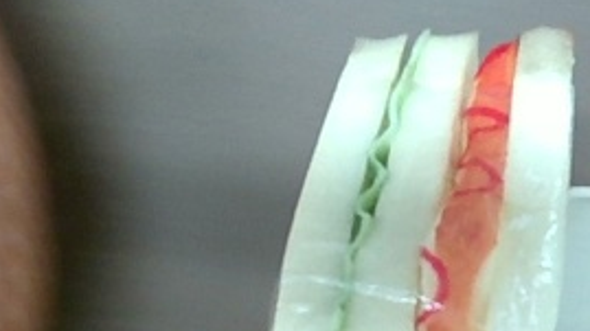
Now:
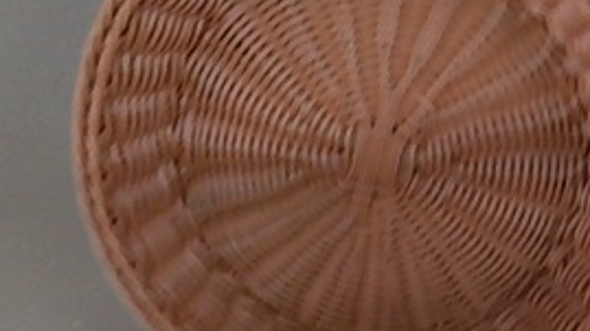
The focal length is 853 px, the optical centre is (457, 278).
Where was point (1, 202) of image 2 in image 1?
out of view
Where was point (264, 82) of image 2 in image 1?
out of view
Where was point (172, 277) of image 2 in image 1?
out of view
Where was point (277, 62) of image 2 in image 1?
out of view
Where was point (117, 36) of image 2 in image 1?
out of view
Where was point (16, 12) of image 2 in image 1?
out of view
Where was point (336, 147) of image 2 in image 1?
out of view
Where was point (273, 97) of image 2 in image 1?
out of view
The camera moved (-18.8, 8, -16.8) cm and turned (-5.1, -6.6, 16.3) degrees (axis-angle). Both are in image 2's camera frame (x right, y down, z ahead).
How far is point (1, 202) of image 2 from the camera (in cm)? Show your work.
In image 1: out of view, so can't triangulate
Depth by eye ≈ 47.9 cm
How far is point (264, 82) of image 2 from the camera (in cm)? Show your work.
In image 1: out of view, so can't triangulate
Depth by eye ≈ 44.5 cm
